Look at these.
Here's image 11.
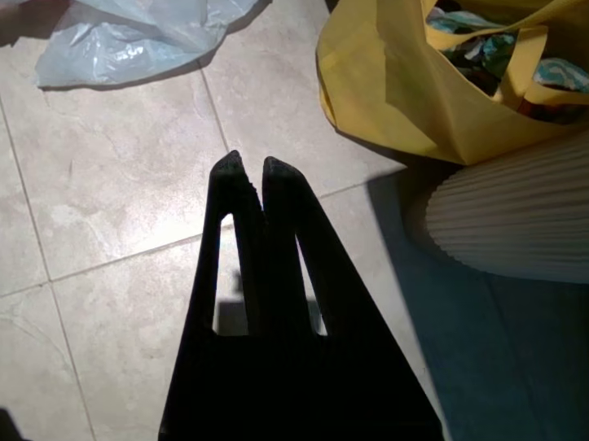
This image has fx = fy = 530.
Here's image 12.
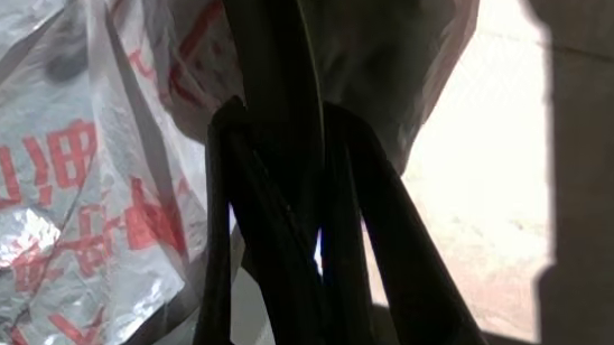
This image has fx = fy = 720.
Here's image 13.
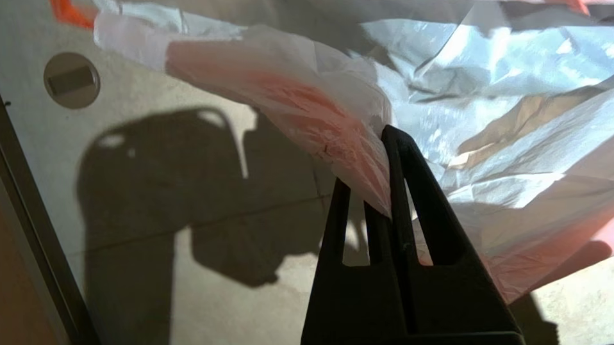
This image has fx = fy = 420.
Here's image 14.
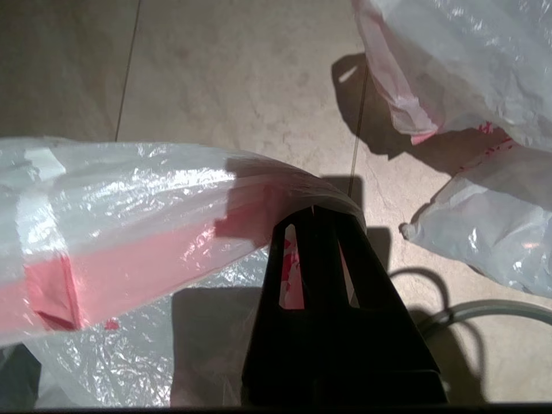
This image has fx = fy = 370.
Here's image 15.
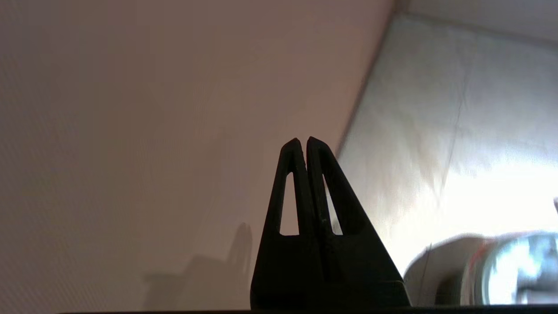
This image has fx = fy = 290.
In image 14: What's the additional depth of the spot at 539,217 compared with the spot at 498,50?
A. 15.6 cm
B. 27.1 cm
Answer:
A
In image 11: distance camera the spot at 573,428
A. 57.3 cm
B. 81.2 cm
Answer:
B
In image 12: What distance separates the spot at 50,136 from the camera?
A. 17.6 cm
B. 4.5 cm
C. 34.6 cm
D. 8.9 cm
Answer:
A
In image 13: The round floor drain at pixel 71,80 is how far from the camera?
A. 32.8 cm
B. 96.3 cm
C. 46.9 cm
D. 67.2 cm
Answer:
C
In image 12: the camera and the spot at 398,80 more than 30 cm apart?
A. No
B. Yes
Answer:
A
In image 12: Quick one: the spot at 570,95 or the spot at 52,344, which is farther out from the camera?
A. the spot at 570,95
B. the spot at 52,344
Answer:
A
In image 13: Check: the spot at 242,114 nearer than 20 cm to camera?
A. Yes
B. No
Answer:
B
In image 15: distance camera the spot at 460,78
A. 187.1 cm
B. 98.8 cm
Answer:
B
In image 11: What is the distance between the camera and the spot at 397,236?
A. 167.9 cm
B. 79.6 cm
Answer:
B
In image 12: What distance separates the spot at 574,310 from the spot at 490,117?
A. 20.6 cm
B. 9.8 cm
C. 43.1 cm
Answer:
A
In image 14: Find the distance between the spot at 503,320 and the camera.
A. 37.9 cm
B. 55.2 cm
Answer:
A
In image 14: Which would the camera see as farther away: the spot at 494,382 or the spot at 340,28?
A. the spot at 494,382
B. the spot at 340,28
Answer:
B
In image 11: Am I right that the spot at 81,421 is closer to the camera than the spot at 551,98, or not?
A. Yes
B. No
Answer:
B
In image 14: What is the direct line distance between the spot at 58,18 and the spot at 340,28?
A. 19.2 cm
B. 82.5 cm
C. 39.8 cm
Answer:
C
